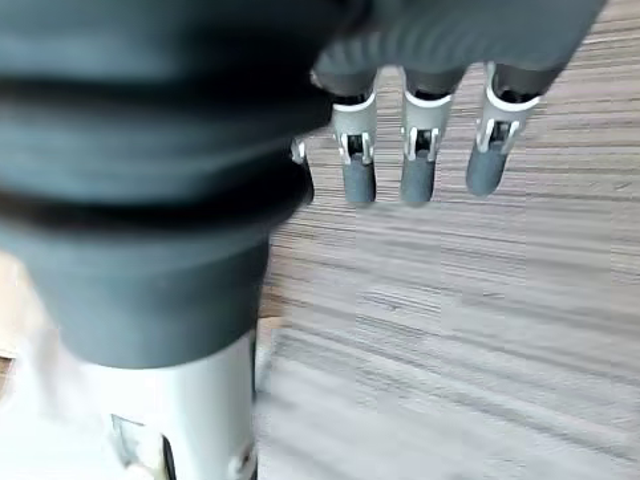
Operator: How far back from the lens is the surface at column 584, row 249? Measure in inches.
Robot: 24
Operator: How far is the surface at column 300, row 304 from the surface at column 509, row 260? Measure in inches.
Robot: 15
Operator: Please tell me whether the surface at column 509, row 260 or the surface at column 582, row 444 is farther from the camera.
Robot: surface at column 509, row 260
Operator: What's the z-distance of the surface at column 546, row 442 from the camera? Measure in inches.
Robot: 20
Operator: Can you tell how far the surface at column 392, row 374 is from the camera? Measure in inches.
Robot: 26
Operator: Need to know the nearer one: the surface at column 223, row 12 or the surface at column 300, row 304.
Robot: surface at column 223, row 12
